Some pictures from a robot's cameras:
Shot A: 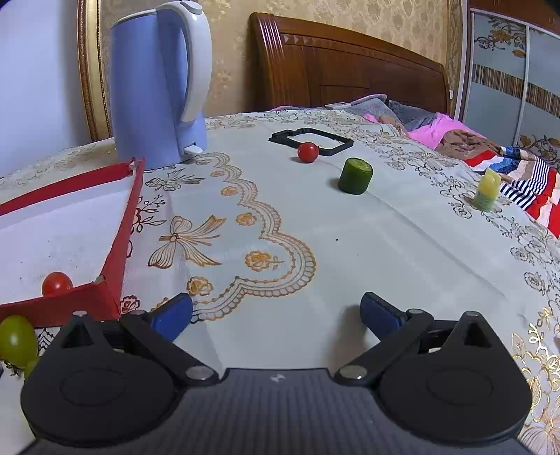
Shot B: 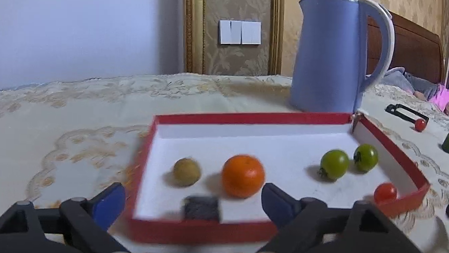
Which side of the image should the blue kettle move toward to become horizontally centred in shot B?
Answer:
left
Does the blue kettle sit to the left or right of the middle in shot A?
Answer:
left
